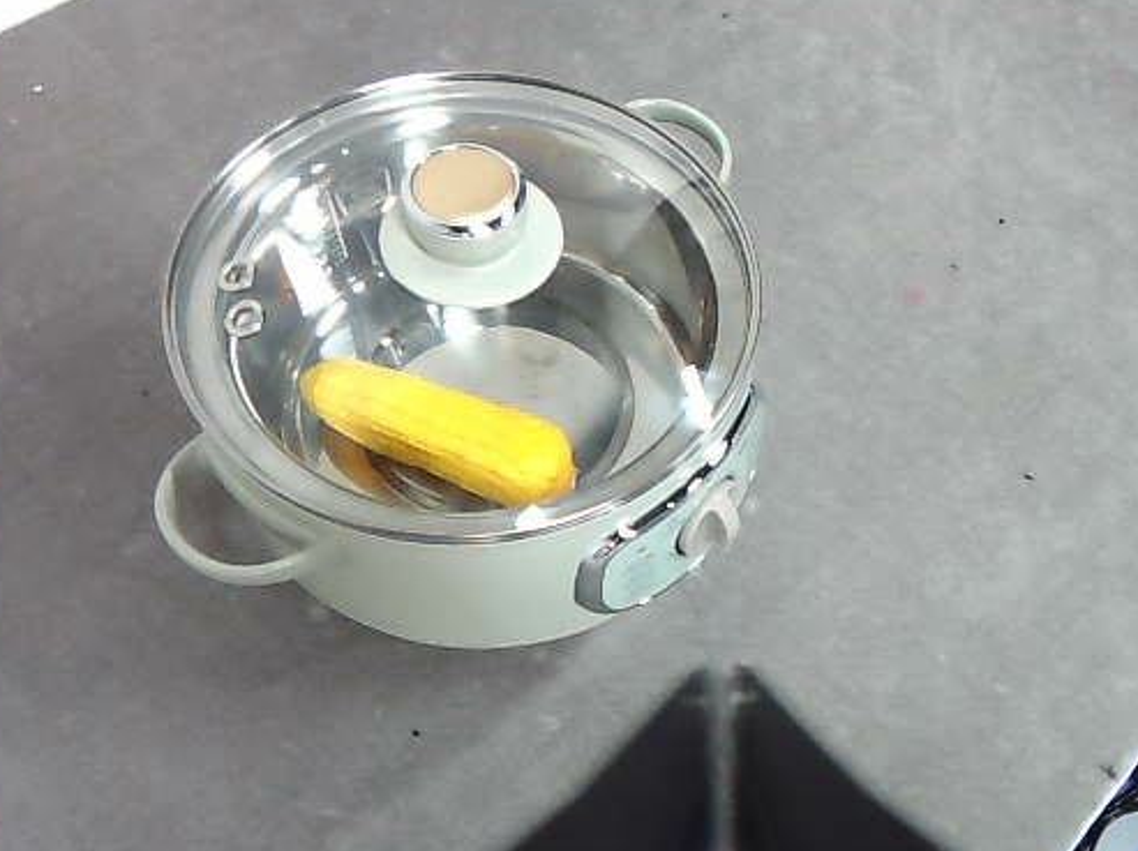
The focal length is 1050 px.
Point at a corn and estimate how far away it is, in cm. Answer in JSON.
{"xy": [439, 432], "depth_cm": 43.7}
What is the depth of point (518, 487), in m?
0.422
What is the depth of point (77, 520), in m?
0.522
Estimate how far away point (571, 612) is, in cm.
46.6
